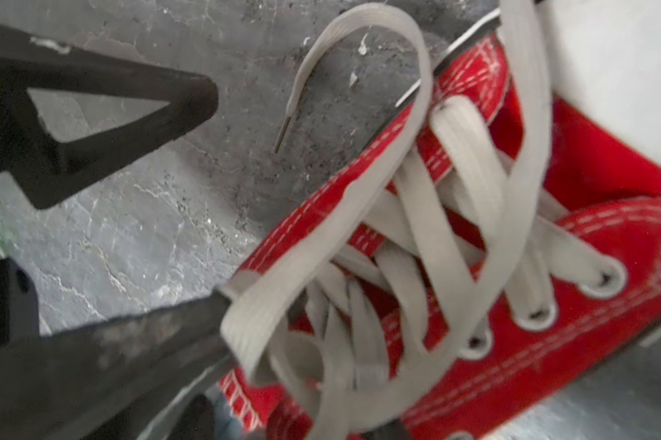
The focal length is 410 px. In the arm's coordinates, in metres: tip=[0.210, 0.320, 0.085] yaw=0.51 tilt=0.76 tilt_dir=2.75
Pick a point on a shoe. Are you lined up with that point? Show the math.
Shoe: pixel (620, 142)
Going straight down, the gripper lands at: (395, 339)
Gap right in the image ≈ 0.069 m
Gap up in the image ≈ 0.061 m
Image right, in the arm's axes = (cos(yaw), sin(yaw)) = (cos(0.51), sin(0.51)) = (0.873, 0.488)
Image up, in the arm's axes = (-sin(yaw), cos(yaw)) = (-0.488, 0.873)
Move = gap right × image right + gap up × image up = 0.069 × (0.873, 0.488) + 0.061 × (-0.488, 0.873) = (0.030, 0.087) m
Goal = tip + move = (0.210, 0.320) + (0.030, 0.087) = (0.240, 0.407) m
Length of the move = √(0.030² + 0.087²) = 0.092 m
Lined up (within 0.02 m)? 0.092 ≥ 0.02, so no
